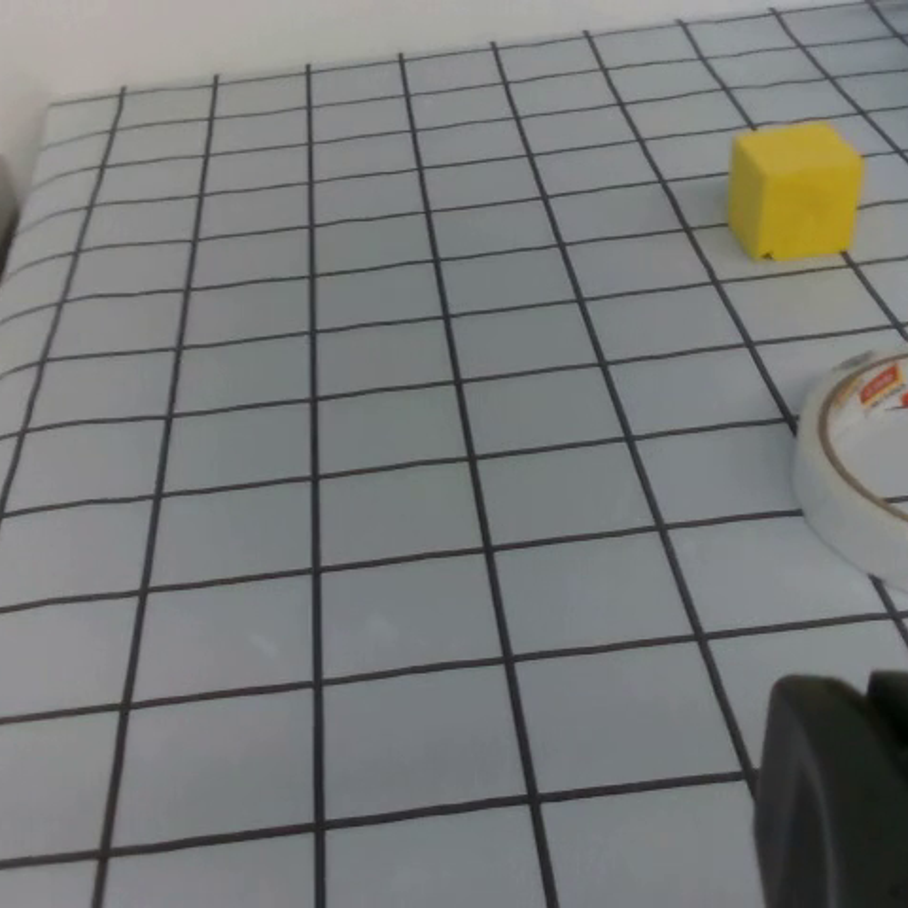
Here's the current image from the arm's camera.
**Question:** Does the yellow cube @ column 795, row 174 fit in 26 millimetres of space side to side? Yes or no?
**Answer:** No.

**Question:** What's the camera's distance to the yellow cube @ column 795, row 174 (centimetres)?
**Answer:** 43 centimetres.

